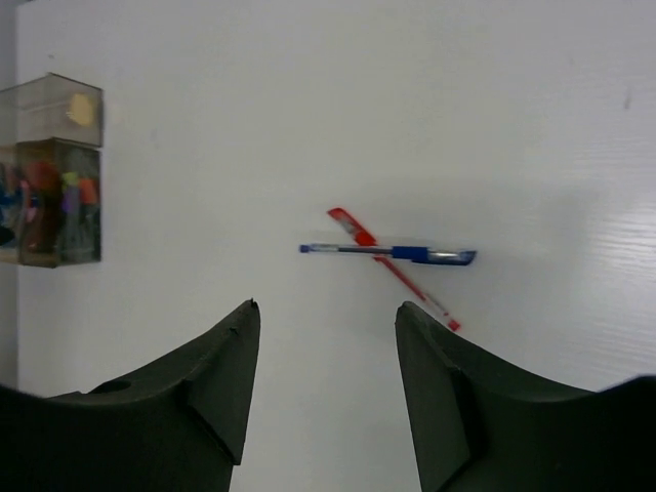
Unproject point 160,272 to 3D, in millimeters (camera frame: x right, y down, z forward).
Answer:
(-214, 26, 492)

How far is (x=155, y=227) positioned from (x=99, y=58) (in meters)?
0.25

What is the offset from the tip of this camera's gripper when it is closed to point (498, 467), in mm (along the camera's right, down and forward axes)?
(29, 13, -86)

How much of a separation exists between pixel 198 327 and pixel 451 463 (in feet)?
1.38

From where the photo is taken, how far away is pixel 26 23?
0.63m

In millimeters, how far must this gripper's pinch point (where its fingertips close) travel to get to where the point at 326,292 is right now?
227

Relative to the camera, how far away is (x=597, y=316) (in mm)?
271

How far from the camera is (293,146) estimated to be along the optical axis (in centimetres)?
38.8

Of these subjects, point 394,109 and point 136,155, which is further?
point 136,155

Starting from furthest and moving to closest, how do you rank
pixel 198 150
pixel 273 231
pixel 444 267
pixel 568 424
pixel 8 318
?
pixel 8 318
pixel 198 150
pixel 273 231
pixel 444 267
pixel 568 424

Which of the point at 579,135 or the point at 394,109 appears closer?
the point at 579,135

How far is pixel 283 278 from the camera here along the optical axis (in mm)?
399

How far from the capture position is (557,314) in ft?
0.93

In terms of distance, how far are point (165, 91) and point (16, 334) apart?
0.56m

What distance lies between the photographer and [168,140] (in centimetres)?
47.6

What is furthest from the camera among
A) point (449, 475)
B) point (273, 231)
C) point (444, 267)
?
point (273, 231)

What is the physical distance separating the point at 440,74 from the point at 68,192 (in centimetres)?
47.0

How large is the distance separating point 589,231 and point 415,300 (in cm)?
13.5

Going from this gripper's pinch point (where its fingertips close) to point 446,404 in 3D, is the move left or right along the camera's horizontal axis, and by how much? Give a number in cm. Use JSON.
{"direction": "right", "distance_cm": 2.7}

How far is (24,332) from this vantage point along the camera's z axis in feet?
2.20

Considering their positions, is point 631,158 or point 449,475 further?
point 631,158

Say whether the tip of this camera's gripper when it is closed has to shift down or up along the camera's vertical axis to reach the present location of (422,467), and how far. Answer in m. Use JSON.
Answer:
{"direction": "down", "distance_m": 0.039}

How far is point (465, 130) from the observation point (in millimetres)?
309

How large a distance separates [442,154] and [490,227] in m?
0.07

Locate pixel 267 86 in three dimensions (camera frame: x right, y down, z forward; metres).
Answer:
(-0.068, -0.164, 0.401)

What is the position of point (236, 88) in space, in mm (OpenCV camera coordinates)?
(-104, -171, 421)

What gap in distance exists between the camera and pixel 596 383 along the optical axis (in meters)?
0.27
